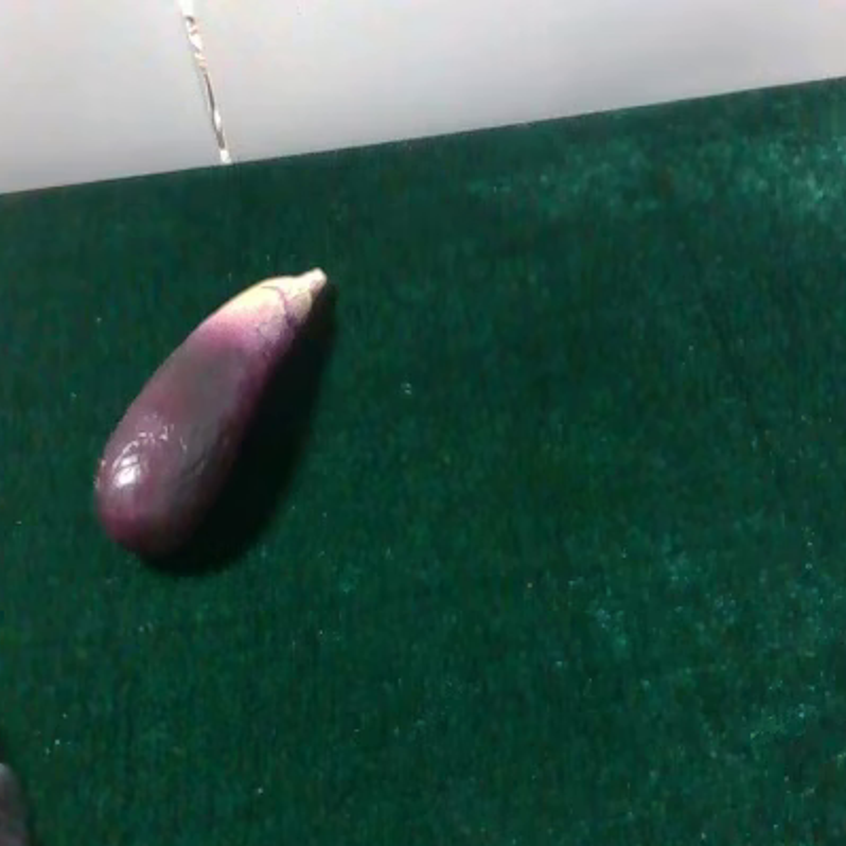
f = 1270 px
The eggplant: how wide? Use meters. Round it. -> 0.04 meters
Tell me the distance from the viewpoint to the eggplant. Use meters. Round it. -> 0.47 meters
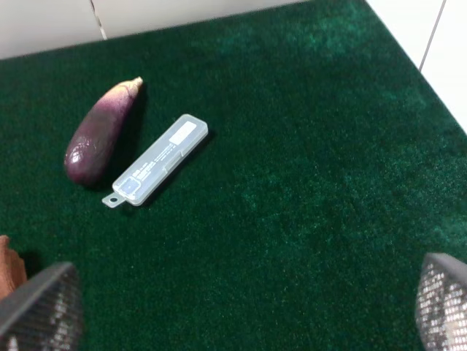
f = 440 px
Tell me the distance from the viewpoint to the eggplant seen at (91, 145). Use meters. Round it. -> 0.46 meters
